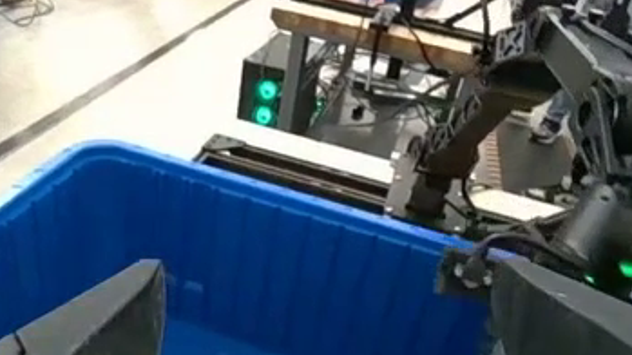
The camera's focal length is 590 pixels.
greater camera distance (the point at [163, 55], the point at [306, 267]): the point at [163, 55]
camera range to the point at [131, 109]: 9.6 feet
greater camera distance (the point at [8, 80], the point at [169, 49]): the point at [169, 49]
the point at [256, 276] depth (from camera): 2.0 feet
the point at [379, 125] depth: 9.2 feet
